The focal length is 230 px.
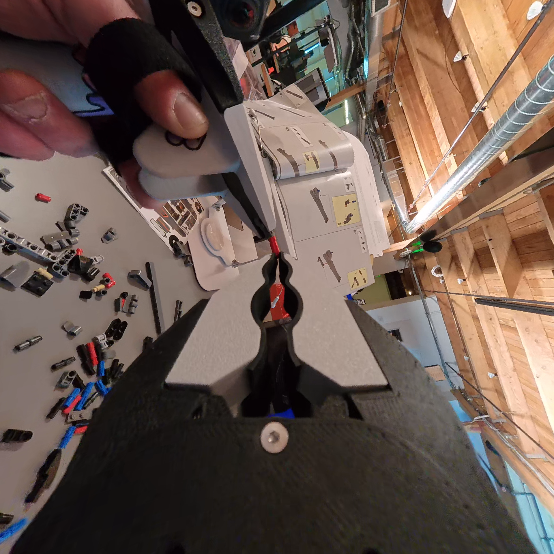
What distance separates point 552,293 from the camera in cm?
319.4

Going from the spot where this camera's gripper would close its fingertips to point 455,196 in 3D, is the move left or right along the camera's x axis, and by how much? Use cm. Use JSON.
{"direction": "right", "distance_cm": 320.0}

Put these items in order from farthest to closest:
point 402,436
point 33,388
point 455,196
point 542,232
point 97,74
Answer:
point 455,196 → point 542,232 → point 33,388 → point 97,74 → point 402,436

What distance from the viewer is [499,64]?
8.992 feet

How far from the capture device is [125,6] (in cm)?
9.3

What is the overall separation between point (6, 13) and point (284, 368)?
23.32 inches

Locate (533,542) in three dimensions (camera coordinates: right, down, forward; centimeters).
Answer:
(505.9, 523.5, 458.6)

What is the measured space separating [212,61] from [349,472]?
0.157 metres

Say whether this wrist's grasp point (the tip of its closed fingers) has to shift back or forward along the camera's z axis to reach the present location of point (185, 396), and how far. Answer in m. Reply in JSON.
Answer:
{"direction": "back", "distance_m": 0.092}

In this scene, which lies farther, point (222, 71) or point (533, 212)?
point (533, 212)

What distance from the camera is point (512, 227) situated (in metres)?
3.585

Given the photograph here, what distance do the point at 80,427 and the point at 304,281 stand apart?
10.24 inches

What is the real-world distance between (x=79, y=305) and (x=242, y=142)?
9.59 inches

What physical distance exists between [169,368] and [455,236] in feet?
20.709

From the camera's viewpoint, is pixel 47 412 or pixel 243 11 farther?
pixel 47 412

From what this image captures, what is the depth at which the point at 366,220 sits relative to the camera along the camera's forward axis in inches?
20.67

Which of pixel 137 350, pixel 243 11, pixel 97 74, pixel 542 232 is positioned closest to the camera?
pixel 97 74

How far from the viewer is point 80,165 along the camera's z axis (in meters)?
0.279

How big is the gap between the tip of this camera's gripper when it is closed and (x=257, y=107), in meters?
0.443

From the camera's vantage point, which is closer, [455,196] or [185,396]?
[185,396]

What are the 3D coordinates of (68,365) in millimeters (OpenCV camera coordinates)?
(-197, 84, 220)

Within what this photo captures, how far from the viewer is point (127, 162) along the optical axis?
0.446ft

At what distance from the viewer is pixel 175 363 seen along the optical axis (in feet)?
0.226

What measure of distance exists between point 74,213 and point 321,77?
90.6 cm

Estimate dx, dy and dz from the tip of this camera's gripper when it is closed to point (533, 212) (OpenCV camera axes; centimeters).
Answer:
(346.0, -85.8, 298.1)

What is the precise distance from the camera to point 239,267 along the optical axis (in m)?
0.592

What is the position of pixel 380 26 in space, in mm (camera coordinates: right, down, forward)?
(2073, -5023, 4659)
